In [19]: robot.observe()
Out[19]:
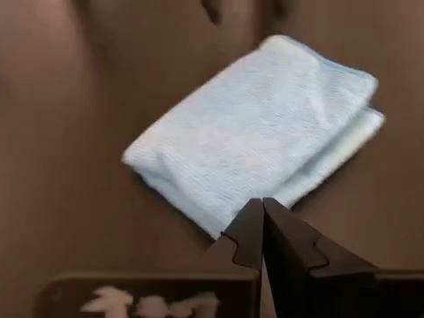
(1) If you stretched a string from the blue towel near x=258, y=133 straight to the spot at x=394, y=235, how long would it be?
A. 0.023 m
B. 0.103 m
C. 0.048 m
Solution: B
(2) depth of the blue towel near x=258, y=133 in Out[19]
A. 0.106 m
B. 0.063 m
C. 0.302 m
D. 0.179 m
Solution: D
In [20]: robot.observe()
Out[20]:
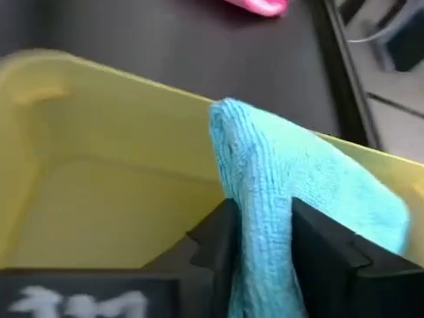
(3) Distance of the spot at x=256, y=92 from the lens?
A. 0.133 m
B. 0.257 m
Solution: B
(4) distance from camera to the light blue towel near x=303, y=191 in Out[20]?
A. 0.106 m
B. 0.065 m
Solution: A
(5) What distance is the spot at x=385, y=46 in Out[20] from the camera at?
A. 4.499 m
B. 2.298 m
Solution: B
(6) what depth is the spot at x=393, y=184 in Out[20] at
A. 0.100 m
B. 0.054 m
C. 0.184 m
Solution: C
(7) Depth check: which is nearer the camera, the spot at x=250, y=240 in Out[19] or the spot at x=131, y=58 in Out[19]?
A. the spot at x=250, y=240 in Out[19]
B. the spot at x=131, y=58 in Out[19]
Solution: A
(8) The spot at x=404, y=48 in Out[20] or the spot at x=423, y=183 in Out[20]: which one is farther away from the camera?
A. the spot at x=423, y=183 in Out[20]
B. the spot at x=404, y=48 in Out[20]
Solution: B
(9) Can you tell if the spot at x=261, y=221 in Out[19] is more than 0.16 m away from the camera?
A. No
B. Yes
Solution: A
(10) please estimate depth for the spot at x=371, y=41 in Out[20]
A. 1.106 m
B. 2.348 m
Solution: B
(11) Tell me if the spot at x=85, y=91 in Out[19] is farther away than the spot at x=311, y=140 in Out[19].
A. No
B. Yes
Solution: B
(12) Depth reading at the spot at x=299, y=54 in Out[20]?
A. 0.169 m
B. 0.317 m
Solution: B
